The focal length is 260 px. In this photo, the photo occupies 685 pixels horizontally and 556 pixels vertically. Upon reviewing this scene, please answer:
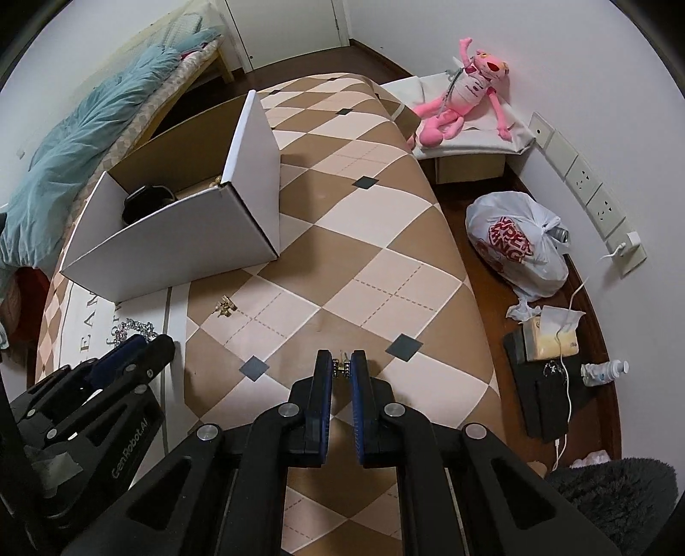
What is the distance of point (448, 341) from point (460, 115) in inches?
29.73

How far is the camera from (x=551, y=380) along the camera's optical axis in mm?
435

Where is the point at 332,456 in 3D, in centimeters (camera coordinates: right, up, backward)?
(-0.4, -8.4, -11.5)

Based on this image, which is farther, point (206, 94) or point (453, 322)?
point (206, 94)

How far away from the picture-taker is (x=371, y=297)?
147 mm

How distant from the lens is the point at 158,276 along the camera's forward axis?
15.8 cm

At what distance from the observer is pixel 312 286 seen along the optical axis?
155mm

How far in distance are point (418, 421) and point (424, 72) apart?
1340 millimetres

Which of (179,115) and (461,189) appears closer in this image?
(461,189)

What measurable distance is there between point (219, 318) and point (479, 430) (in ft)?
0.504

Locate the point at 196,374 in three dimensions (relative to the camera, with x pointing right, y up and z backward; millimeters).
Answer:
(-92, -53, -144)

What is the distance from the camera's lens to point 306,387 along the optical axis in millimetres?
91

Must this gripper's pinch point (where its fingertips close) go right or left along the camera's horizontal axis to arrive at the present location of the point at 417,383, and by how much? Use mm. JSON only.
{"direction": "right", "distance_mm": 38}

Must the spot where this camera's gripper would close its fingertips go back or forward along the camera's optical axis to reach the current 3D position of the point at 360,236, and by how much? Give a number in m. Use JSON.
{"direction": "forward", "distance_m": 0.035}

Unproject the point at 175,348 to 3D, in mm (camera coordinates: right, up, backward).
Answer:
(-113, -39, -153)

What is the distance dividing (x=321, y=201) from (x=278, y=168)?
0.056m

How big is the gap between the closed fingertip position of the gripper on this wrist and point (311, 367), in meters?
0.019

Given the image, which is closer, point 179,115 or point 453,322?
point 453,322

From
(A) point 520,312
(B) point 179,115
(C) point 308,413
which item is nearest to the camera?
(C) point 308,413

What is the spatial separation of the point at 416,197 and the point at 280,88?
0.295 m

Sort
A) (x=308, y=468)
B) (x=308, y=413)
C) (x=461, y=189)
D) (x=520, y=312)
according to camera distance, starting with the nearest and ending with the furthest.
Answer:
(x=308, y=413) → (x=308, y=468) → (x=520, y=312) → (x=461, y=189)

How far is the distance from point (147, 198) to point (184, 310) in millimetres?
140

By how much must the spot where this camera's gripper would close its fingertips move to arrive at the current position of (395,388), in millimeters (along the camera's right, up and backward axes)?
(26, -12, 4)

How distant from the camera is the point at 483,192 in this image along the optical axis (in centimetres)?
68.1

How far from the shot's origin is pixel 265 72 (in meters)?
1.486

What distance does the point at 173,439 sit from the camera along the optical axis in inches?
5.03

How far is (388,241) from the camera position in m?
0.159
